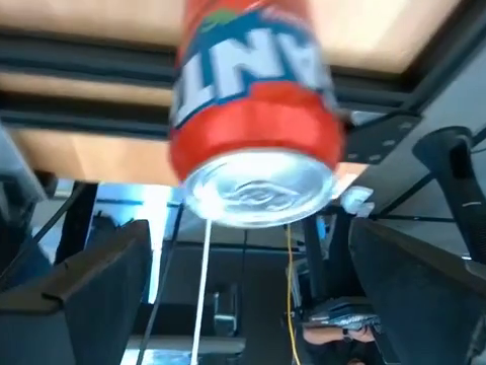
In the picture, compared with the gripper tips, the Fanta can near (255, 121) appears higher.
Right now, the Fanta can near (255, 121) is 1.5 in from the gripper tips.
